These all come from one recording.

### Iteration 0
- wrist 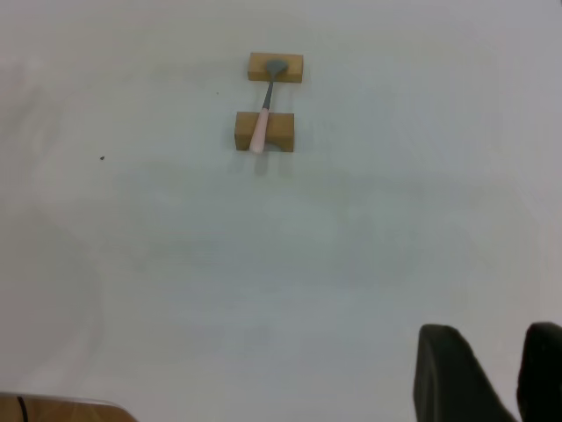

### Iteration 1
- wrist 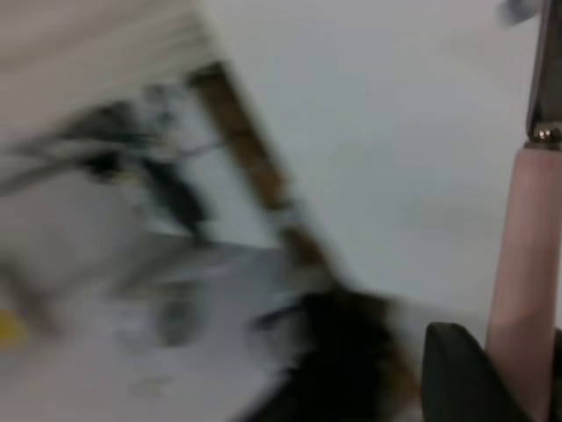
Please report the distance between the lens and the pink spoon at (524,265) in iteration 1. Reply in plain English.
About 4.3 inches.
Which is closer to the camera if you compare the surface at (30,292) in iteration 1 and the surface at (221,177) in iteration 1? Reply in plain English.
Closer: the surface at (221,177) in iteration 1

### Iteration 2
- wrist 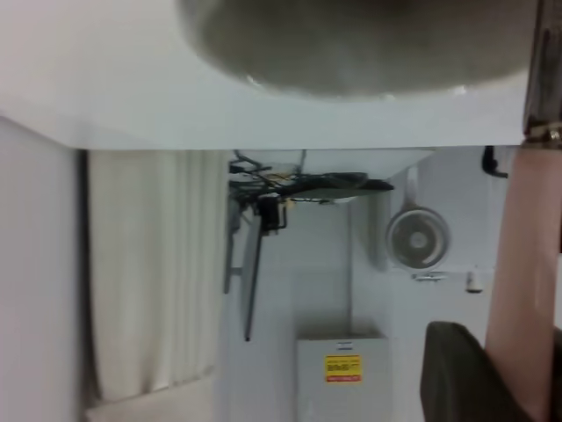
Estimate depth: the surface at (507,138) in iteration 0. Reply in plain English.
The camera is 22.7 inches from the surface at (507,138) in iteration 0.
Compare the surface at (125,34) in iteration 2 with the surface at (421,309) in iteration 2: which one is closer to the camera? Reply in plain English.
the surface at (125,34) in iteration 2
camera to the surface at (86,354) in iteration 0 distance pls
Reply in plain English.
Depth: 18.3 inches.
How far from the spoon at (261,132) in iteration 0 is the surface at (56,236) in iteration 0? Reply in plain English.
Around 8.8 inches, point to point.
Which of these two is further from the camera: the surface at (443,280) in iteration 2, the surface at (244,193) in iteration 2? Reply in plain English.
The surface at (443,280) in iteration 2 is farther.
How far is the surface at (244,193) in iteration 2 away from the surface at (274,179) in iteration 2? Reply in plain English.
The distance is about 10.4 inches.
